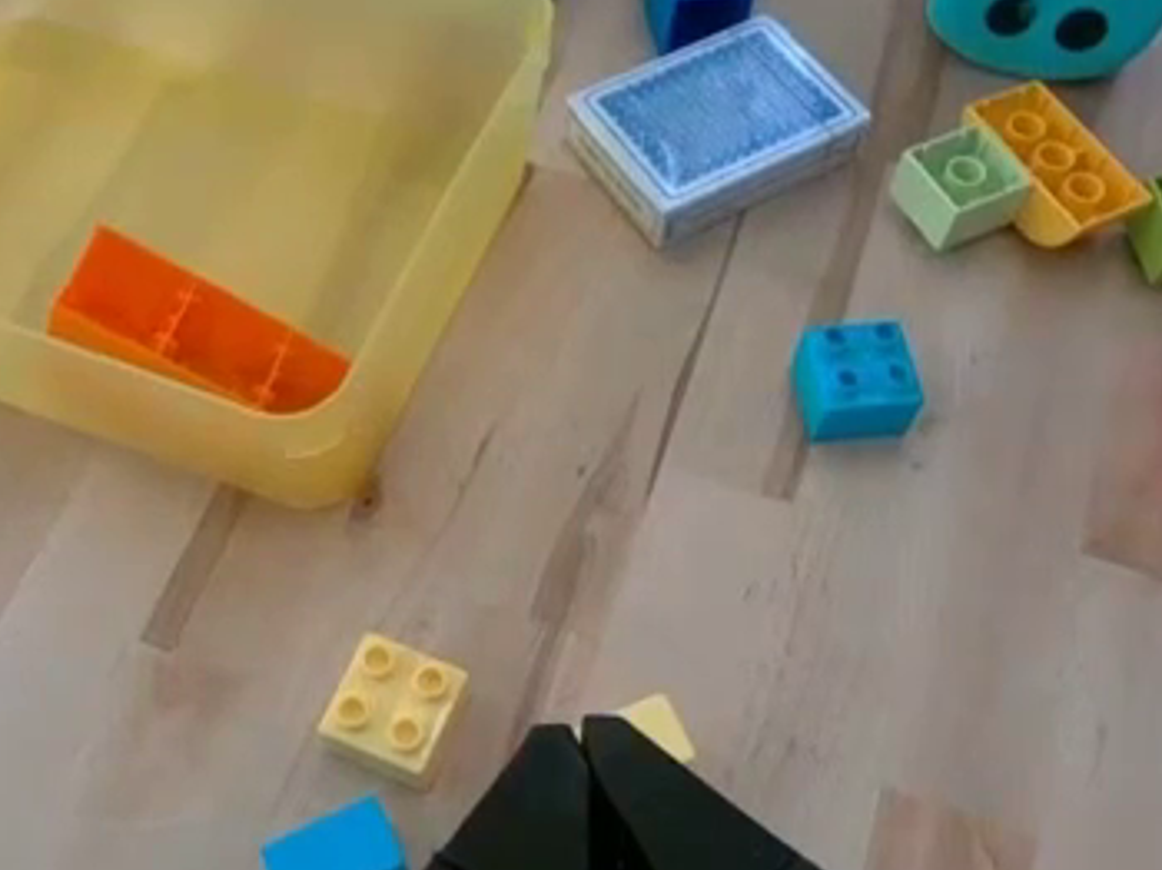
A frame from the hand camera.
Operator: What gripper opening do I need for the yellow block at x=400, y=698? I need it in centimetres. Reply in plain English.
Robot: Probably around 3.2cm.
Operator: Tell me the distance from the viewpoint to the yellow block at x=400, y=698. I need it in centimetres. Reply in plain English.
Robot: Maybe 29.5cm.
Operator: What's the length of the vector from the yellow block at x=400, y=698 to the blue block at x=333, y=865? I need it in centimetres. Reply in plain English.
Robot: My estimate is 5.0cm.
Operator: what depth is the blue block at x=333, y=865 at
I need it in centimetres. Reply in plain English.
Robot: Roughly 26.4cm from the viewpoint.
